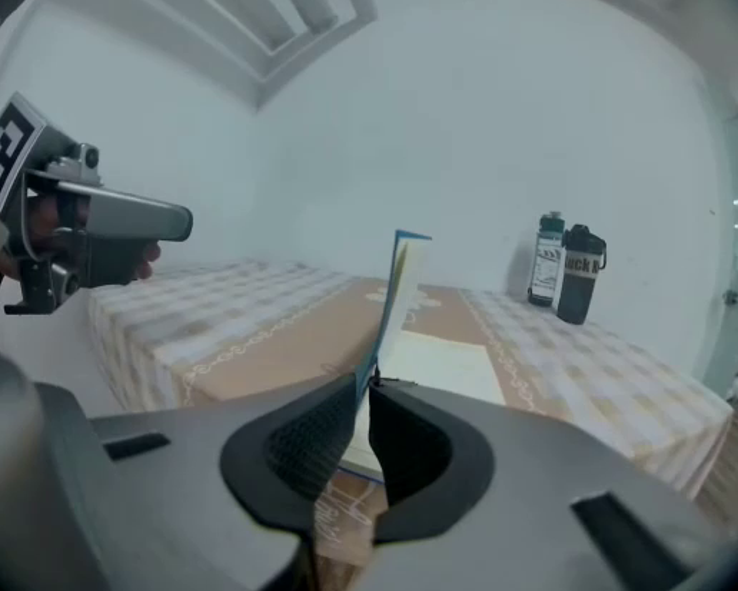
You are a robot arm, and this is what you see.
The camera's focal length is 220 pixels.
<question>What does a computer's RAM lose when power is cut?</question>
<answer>Its stored data</answer>
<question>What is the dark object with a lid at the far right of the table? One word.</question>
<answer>Bottle</answer>
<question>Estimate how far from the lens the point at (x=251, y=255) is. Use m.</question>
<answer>around 0.843 m</answer>
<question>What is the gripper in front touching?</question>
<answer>It is gripping the raised blue cover of an open book.</answer>
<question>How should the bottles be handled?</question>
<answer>Grip one around the middle of its body and keep it upright so it doesn't tip or spill.</answer>
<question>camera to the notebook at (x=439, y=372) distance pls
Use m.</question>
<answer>around 0.229 m</answer>
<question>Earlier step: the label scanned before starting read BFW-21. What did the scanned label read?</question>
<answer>The scanned label read BFW-21.</answer>
